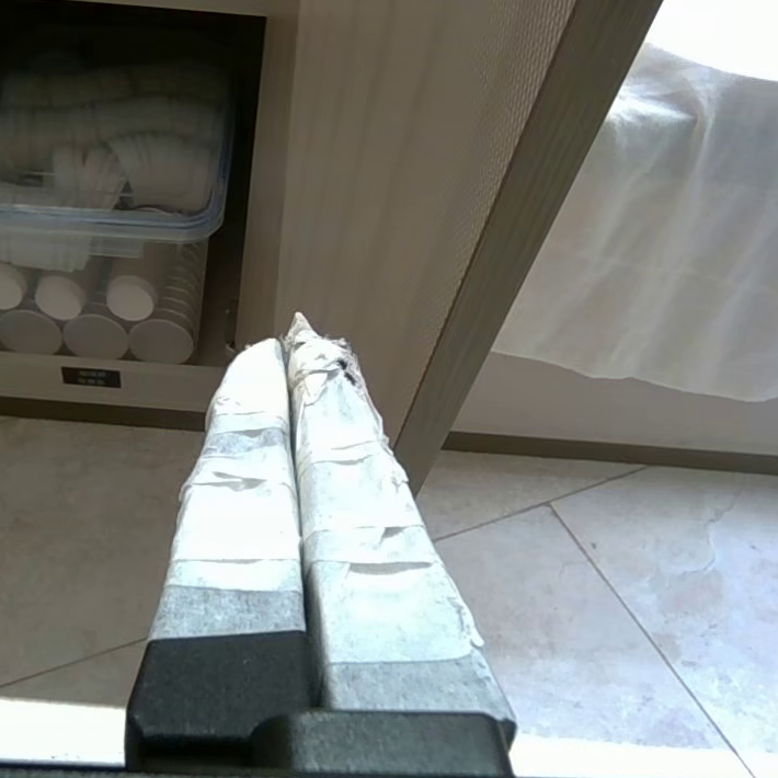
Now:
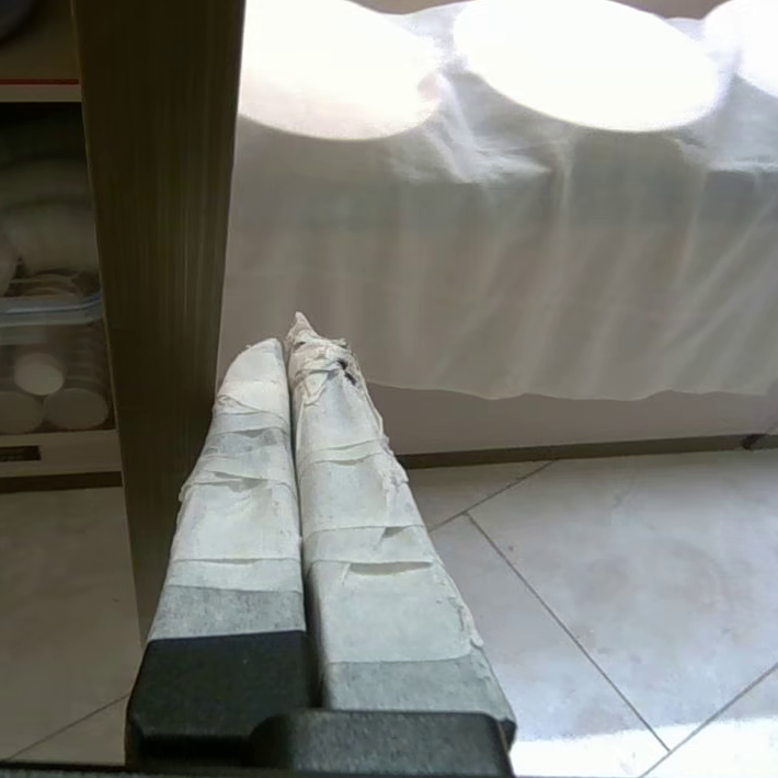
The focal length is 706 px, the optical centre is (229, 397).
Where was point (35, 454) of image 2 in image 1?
[116, 380]
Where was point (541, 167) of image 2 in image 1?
[681, 113]
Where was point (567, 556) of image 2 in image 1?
[655, 562]
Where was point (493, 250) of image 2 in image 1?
[617, 201]
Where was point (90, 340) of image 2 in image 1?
[186, 265]
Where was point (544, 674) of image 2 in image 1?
[619, 677]
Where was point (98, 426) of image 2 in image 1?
[182, 362]
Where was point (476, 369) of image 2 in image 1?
[580, 340]
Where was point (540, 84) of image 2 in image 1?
[688, 32]
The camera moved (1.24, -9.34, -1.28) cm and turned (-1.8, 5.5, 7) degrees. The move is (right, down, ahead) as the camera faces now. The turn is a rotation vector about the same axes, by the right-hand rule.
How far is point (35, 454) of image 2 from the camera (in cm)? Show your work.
Same point in image 1: (116, 380)
Lens distortion: small
Corrected for the turn = (116, 380) rotated by (1.8, -5.5, -7) degrees = (43, 376)
Disparity in y = 376 - 454 = -78 px
Pixels from centre = 376 - 397 = -21 px
Depth = (focal length · move down - pixels from centre · move ahead) / disparity = (706 · (-9.34) - (-21) · (-1.28)) / (-78) = (-6594.04 - 26.88) / (-78) = -6620.92 / (-78) = 84.9 cm
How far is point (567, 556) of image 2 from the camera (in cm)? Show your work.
Same point in image 1: (655, 562)
Lens distortion: small
Corrected for the turn = (655, 562) rotated by (1.8, -5.5, -7) degrees = (580, 485)
Disparity in y = 485 - 556 = -71 px
Pixels from centre = 485 - 397 = 88 px
Depth = (focal length · move down - pixels from centre · move ahead) / disparity = (706 · (-9.34) - 88 · (-1.28)) / (-71) = (-6594.04 - (-112.64)) / (-71) = -6481.4 / (-71) = 91.3 cm
